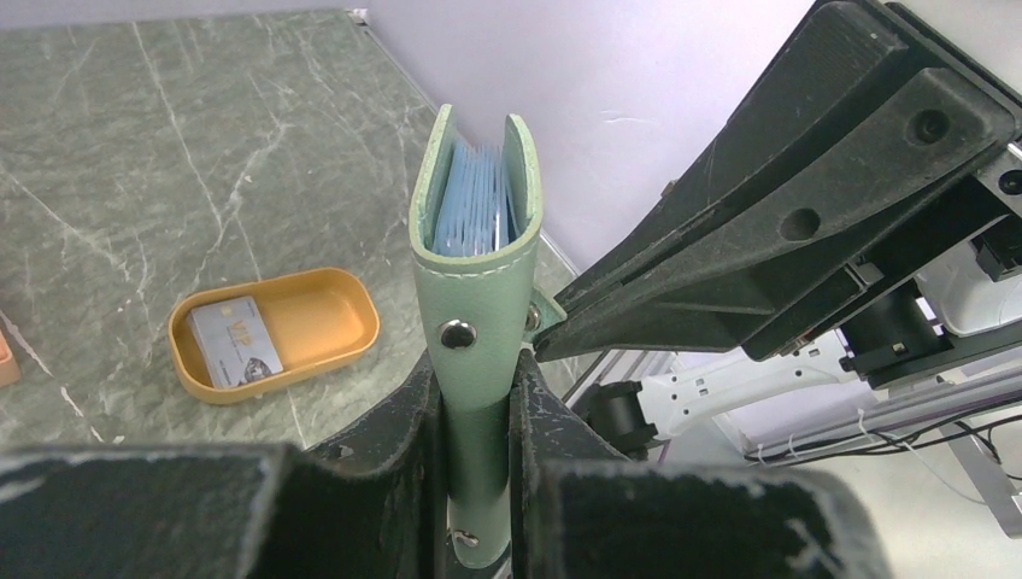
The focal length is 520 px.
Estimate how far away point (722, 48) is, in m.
0.628
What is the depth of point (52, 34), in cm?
57.3
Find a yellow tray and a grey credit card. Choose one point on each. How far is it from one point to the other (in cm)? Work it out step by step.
Yellow tray: at (317, 310), depth ≈ 57.0 cm
Grey credit card: at (224, 322), depth ≈ 49.1 cm
Offset across the image ≈ 6.0 cm
Depth offset = 57.0 - 49.1 = 7.9 cm
Distance = sqrt(offset across the image^2 + depth offset^2) = sqrt(6.0^2 + 7.9^2) = 9.9 cm
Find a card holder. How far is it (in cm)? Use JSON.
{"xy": [474, 288], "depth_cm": 8.6}
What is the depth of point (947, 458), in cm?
67.3
